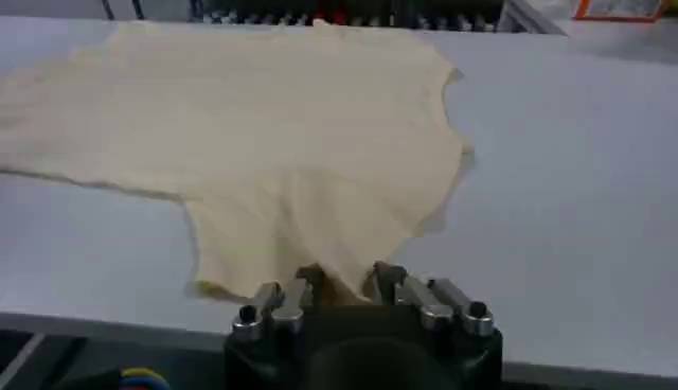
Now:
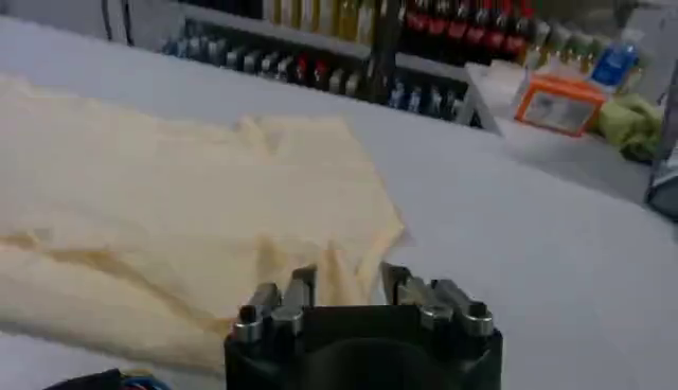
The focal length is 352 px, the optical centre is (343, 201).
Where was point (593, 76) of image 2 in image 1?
out of view
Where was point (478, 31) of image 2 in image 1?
out of view
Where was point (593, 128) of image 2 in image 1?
[670, 10]
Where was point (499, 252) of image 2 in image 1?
[616, 143]
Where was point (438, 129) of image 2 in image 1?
[499, 42]
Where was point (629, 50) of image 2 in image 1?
out of view
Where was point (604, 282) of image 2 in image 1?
out of view
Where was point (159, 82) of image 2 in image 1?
[206, 47]
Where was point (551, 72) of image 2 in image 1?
out of view
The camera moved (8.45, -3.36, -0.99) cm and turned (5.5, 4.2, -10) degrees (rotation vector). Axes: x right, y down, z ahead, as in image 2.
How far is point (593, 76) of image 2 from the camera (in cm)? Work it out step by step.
Match in image 1: out of view, so can't triangulate
Depth by eye ≈ 80.5 cm
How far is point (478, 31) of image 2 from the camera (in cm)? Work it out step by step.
Match in image 1: out of view, so can't triangulate
Depth by eye ≈ 123.7 cm
